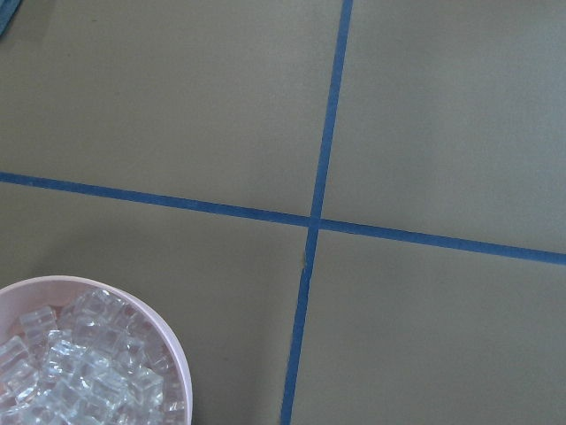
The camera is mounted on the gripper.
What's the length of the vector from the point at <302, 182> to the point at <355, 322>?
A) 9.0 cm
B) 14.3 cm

B

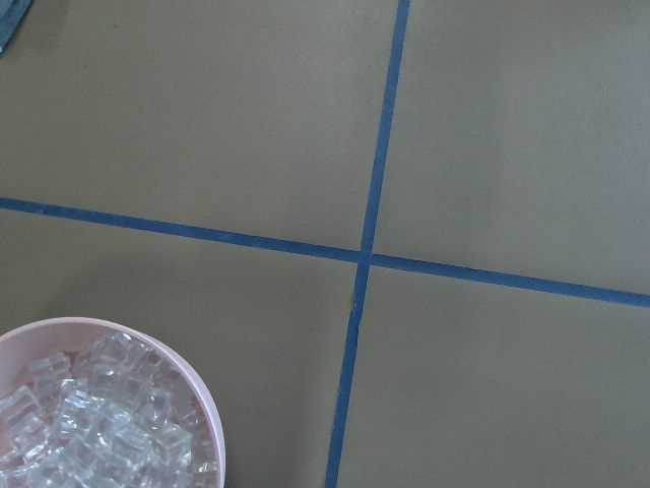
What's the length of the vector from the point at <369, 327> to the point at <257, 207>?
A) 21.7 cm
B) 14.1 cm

B

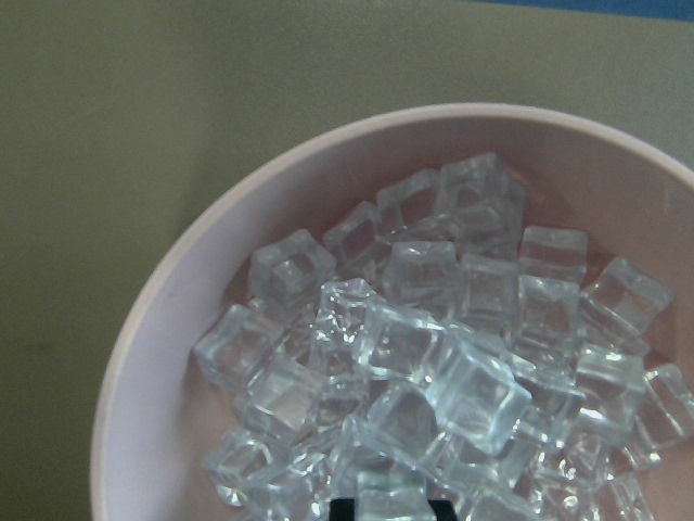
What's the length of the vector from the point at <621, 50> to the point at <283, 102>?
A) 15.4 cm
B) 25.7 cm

A

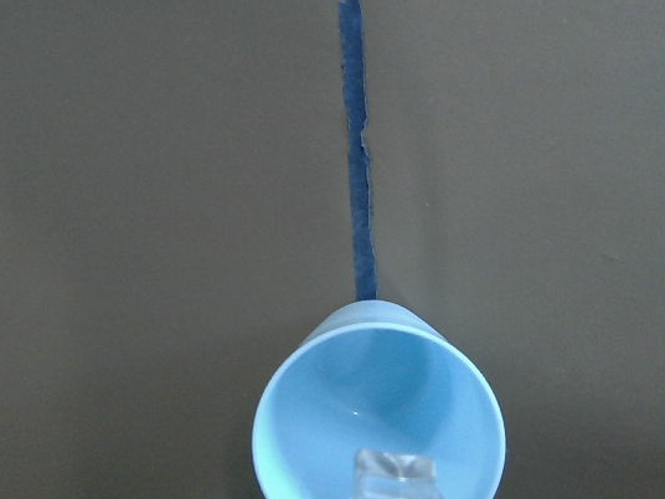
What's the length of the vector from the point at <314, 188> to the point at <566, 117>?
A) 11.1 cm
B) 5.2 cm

A

